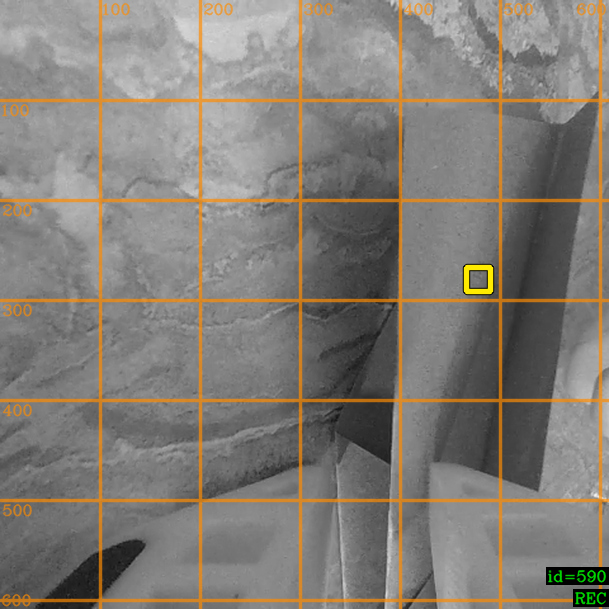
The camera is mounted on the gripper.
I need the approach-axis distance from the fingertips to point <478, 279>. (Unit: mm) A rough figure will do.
18 mm
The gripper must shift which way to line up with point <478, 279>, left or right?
right
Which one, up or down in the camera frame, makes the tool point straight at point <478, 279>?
up
